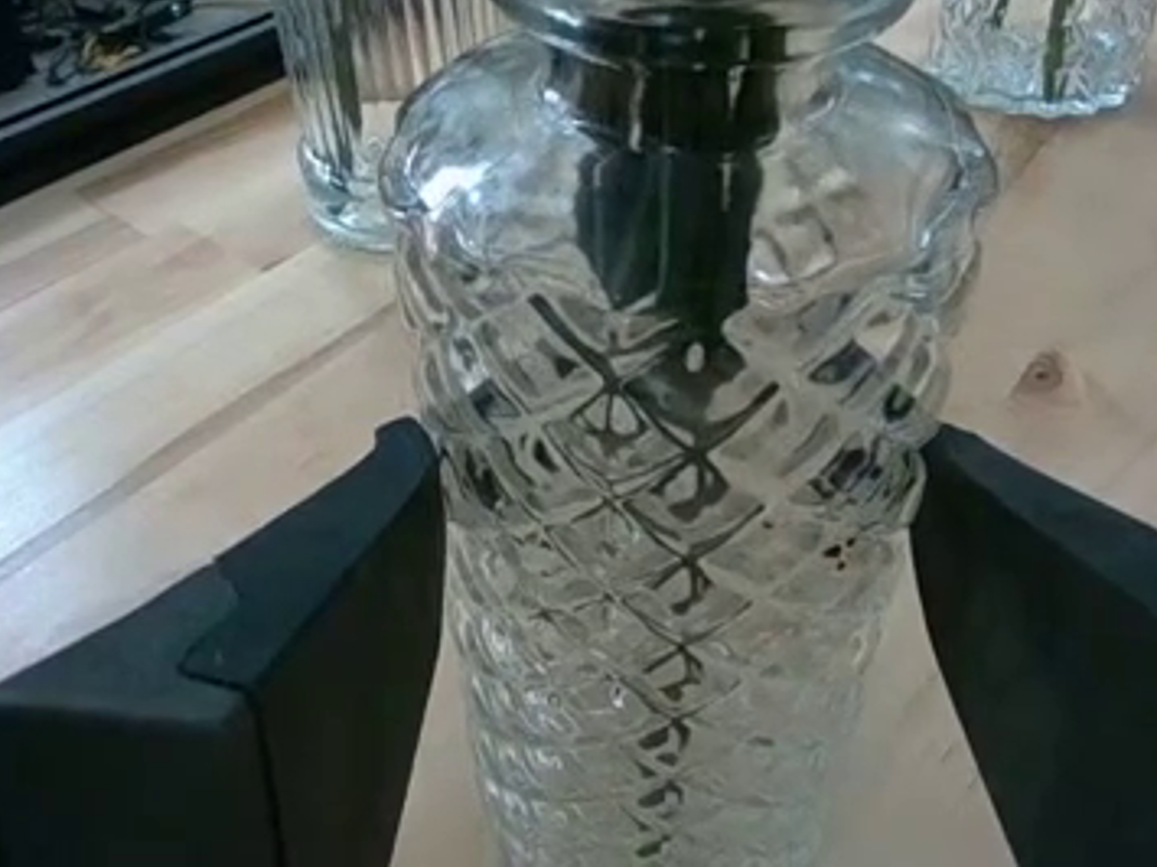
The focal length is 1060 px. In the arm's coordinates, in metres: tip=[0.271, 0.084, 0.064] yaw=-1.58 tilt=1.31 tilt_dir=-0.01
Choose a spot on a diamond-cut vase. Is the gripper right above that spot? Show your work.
Diamond-cut vase: pixel (673, 412)
Going straight down, the gripper lands at: (683, 474)
Offset right in the picture ≈ -0.003 m
Offset up in the picture ≈ -0.013 m, after correcting for the viewing angle (in raw pixels, the point is above the landing spot)
Picture right, in the arm's axes = (cos(yaw), sin(yaw)) = (cos(-1.58), sin(-1.58)) = (-0.009, -1.000)
Picture up, in the arm's axes = (-sin(yaw), cos(yaw)) = (1.000, -0.009)
Move = offset right × picture right + offset up × picture up = -0.003 × (-0.009, -1.000) + (-0.013) × (1.000, -0.009) = (-0.013, 0.003) m
Goal = tip + move = (0.271, 0.084) + (-0.013, 0.003) = (0.258, 0.087) m
Distance to move = √((-0.013)² + 0.003²) = 0.013 m
Lined up (within 0.02 m)? 0.013 < 0.02, so yes
